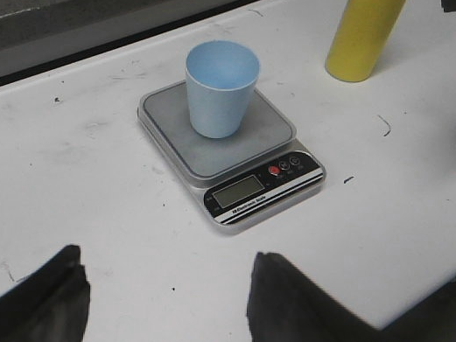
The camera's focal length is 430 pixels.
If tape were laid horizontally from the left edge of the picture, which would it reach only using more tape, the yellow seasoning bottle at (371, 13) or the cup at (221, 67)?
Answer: the yellow seasoning bottle
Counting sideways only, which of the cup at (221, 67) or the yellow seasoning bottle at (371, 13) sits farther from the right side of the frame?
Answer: the cup
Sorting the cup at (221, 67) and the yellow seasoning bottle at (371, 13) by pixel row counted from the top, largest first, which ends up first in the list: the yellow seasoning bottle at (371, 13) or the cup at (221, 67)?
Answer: the cup
